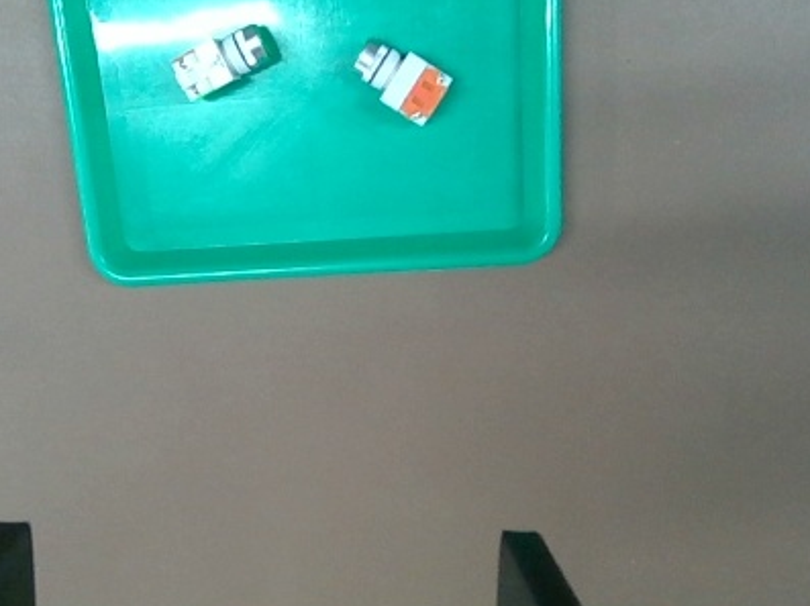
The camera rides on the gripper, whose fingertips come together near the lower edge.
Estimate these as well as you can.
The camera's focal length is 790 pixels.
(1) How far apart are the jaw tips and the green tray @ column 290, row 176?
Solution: 0.430 m
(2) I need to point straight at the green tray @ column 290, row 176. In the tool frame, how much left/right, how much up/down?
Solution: left: 0.009 m, then up: 0.099 m
